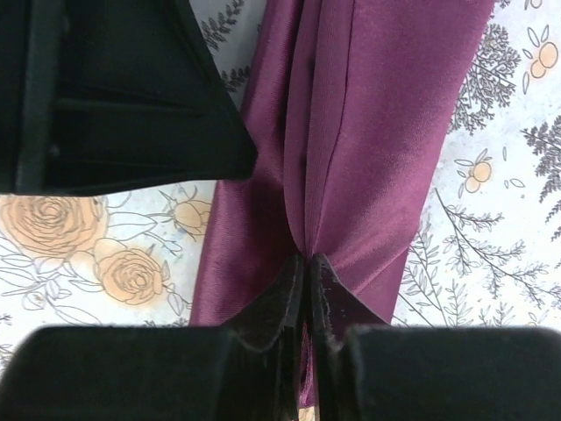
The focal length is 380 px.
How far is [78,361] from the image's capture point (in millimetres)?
34

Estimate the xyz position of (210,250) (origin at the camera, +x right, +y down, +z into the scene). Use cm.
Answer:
(-2.9, 1.7, 16.4)

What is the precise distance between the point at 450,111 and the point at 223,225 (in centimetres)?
10.8

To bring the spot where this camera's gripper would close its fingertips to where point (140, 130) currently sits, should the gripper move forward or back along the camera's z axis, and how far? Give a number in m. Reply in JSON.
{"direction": "back", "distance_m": 0.036}

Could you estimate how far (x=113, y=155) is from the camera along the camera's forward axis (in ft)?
0.366

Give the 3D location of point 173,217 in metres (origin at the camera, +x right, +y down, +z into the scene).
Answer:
(-0.045, 0.003, 0.167)

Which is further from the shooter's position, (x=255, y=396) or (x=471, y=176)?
(x=471, y=176)

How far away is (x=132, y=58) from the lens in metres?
0.102

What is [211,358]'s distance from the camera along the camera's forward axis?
33 mm

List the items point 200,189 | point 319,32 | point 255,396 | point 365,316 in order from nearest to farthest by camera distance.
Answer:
point 255,396
point 365,316
point 319,32
point 200,189

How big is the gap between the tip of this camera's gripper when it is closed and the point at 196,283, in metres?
0.053

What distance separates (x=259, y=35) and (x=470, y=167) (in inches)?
4.49

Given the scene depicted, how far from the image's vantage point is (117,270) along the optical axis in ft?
0.561

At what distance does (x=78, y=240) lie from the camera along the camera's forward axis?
166 millimetres

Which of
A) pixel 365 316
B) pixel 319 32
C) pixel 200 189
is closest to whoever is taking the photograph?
pixel 365 316

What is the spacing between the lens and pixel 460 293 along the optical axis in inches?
7.73

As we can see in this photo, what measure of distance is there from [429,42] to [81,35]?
12.4 centimetres

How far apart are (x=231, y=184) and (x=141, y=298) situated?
69 mm

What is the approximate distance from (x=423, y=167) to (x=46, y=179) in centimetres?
13.5

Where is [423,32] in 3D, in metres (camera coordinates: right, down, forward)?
(0.058, -0.071, 0.148)

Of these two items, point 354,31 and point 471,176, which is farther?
point 471,176

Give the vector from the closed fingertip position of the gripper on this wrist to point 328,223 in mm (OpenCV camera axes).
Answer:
(9, -15, 4)

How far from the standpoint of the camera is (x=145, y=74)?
0.105 m

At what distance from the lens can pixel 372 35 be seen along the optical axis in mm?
147

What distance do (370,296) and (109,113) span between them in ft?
0.437

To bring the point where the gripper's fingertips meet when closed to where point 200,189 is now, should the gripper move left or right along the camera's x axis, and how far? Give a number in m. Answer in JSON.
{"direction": "left", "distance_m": 0.045}
